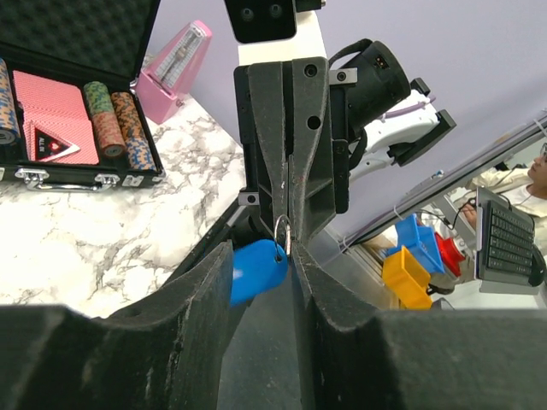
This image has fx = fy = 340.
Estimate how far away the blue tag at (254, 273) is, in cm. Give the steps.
Real span ≈ 2.2 cm
Edge pixels: (243, 248), (263, 291)
Span in pixels = √((263 − 243)² + (291 − 248)²) = 47 px
Distance = focal length × real span / span in pixels = 340 × 2.2 / 47 = 15.9 cm
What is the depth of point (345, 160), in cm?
22.2
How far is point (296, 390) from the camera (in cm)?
57.4
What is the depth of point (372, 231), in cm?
88.1
